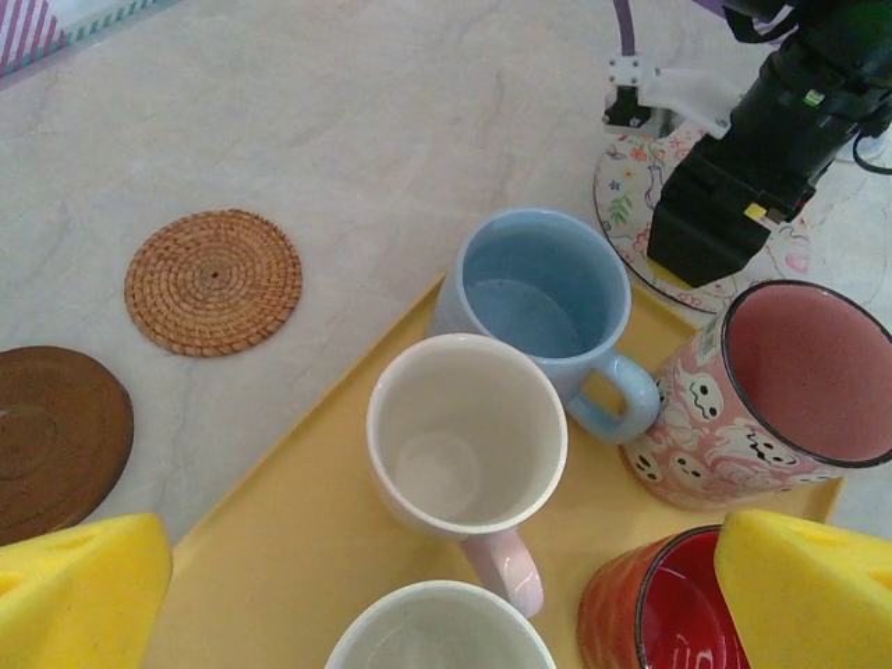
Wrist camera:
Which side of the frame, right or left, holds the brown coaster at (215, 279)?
Left
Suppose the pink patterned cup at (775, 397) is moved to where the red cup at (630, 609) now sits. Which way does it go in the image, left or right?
Left
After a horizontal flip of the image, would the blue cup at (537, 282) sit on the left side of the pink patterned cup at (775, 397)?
No
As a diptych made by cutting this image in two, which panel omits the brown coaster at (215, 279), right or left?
Right
